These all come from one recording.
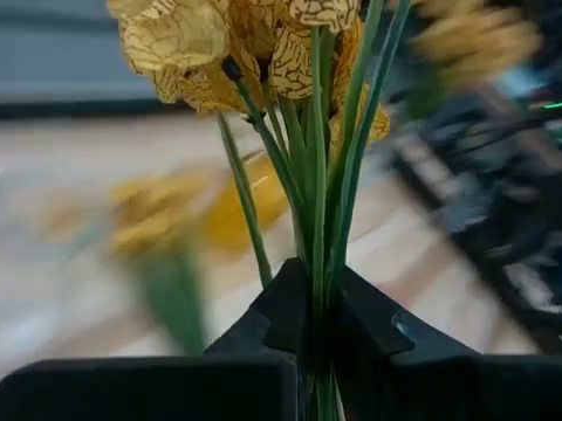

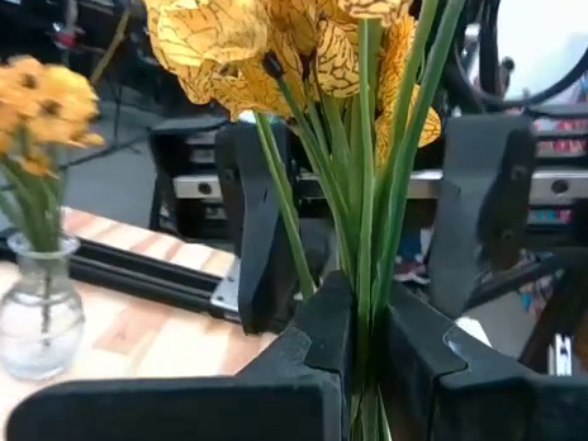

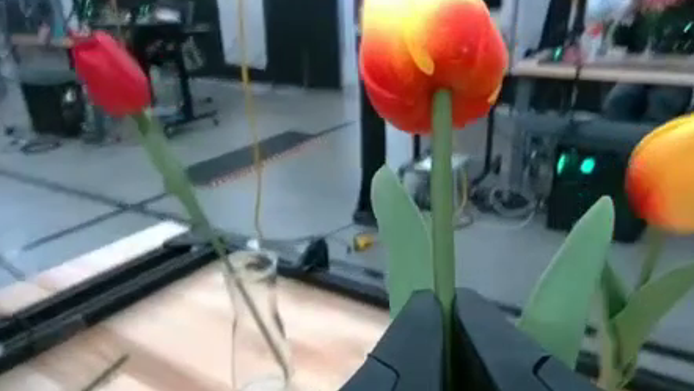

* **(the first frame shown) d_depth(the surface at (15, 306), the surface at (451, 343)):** 20.3cm
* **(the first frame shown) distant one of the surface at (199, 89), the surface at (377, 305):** the surface at (199, 89)
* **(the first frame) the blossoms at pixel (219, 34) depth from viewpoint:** 9.1cm
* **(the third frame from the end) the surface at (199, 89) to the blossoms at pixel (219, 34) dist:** 1.5cm
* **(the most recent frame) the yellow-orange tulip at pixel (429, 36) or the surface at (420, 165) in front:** the yellow-orange tulip at pixel (429, 36)
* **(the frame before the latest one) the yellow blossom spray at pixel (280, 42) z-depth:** 9.4cm
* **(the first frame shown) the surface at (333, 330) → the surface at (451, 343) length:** 3.0cm
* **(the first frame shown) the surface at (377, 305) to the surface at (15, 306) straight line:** 28.4cm
